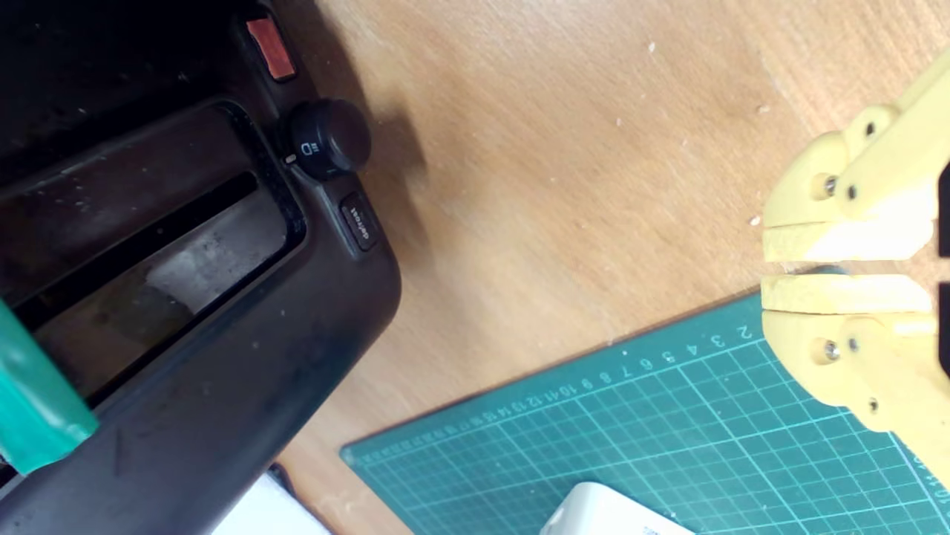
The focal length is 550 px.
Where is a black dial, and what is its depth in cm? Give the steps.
Pixel: (326, 138)
Edges: (293, 148), (366, 126)
Apparent span = sqrt((366 - 293)^2 + (148 - 126)^2) = 76 px
Physical span ≈ 3.9 cm
Depth = focal length * physical span / apparent span = 550 * 3.9 / 76 = 28.2 cm
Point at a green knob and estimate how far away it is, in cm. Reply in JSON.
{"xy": [33, 394], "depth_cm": 14.9}
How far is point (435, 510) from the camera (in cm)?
53.1
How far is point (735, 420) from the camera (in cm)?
33.3
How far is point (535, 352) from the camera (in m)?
0.376
